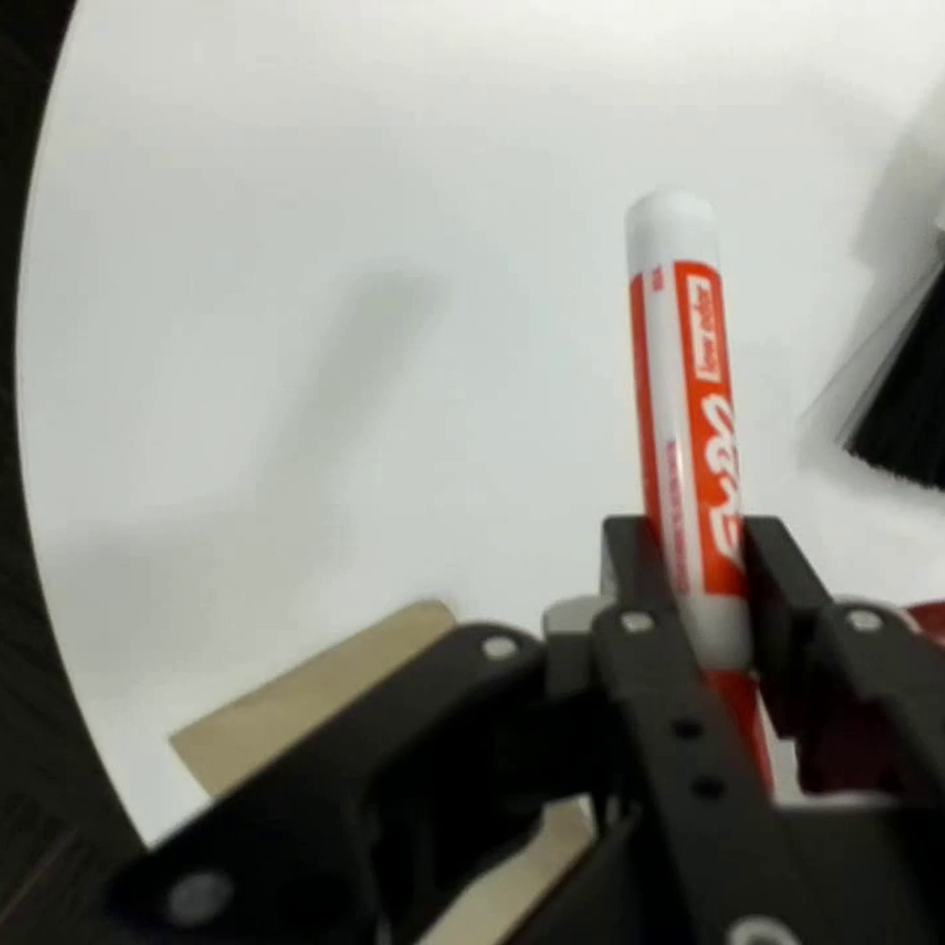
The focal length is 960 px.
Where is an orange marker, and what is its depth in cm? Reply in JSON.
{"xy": [685, 395], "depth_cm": 16.3}
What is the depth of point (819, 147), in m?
0.251
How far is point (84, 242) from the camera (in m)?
0.262
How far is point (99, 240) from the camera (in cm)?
26.2
